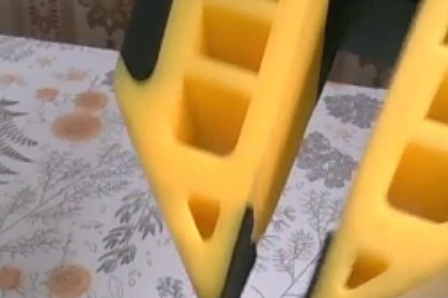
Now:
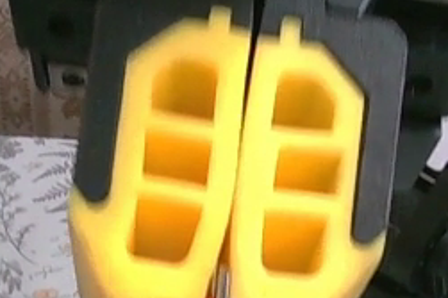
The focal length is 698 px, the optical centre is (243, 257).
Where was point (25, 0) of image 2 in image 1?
moved
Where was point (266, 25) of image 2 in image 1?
moved
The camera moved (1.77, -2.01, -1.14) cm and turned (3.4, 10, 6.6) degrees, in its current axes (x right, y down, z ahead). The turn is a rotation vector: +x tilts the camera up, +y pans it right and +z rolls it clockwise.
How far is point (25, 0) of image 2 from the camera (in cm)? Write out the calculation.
Same point in image 1: it moved, so can't triangulate
Depth by eye ≈ 13.9 cm
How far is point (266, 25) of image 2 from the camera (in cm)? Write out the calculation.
Same point in image 1: it moved, so can't triangulate
Depth by eye ≈ 11.9 cm
